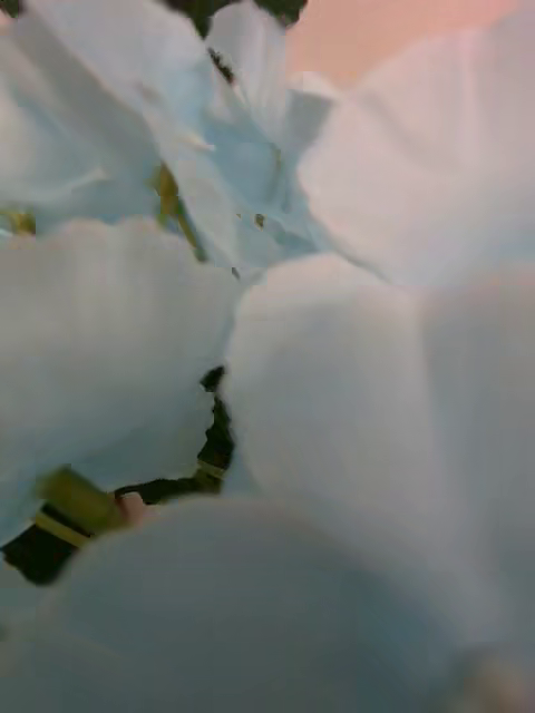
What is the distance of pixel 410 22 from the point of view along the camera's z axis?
11.3 cm

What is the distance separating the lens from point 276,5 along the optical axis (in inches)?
4.53

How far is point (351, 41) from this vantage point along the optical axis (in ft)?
0.378

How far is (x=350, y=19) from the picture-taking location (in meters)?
0.114

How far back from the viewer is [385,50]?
11.5cm
